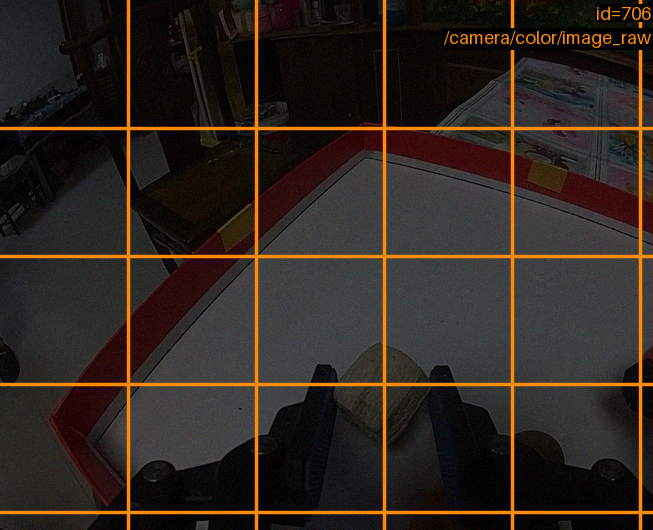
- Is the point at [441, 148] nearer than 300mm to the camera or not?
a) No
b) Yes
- b)
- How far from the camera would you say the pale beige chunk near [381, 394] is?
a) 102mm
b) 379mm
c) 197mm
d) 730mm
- a)
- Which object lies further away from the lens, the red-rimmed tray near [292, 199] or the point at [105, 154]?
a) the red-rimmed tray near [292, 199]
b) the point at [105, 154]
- b)
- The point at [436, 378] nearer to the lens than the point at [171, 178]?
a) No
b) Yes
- b)
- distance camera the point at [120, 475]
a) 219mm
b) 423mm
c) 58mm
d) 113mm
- d)
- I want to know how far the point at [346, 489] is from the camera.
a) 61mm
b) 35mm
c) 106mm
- c)
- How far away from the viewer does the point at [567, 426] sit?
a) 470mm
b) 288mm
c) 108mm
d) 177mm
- c)
